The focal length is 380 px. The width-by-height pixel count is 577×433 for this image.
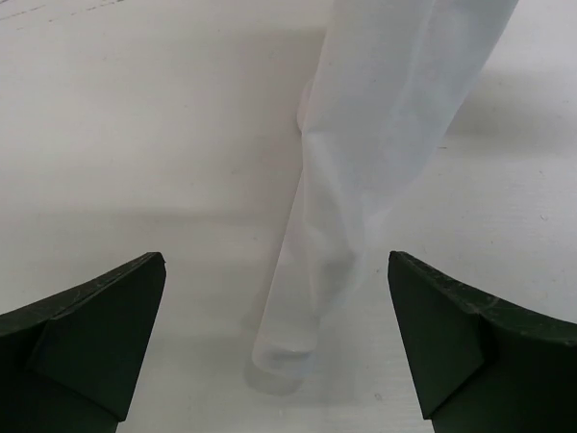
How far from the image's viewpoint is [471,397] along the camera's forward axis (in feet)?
0.272

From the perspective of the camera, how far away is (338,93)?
4.83 inches

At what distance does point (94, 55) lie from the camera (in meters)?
0.324

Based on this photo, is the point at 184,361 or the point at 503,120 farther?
the point at 503,120

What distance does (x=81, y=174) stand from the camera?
0.257 metres

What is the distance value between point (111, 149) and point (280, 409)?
208mm

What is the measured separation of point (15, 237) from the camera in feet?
0.757

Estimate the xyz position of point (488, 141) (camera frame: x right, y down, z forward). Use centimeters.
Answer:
(14.7, -5.5, 27.6)

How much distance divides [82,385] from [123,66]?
29.4 cm

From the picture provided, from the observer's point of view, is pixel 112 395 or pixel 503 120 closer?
pixel 112 395

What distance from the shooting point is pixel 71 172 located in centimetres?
25.8

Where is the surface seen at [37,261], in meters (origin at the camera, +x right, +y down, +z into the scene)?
(-0.150, 0.027, 0.223)

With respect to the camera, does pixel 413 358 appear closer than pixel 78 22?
Yes

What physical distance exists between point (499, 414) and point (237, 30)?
35.6cm

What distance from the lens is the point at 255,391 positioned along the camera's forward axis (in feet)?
0.616

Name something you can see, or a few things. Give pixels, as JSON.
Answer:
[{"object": "white post", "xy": [363, 175]}]

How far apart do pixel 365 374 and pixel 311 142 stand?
0.413 ft

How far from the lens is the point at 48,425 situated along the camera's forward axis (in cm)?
8.0
